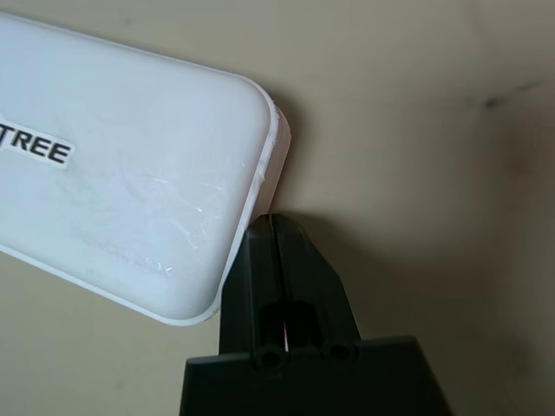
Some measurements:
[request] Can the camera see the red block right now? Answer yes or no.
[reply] no
[request] need distance the spot at pixel (407, 159) to the spot at pixel (232, 136)
(Unit: centimetres) Just the number.
[reply] 7
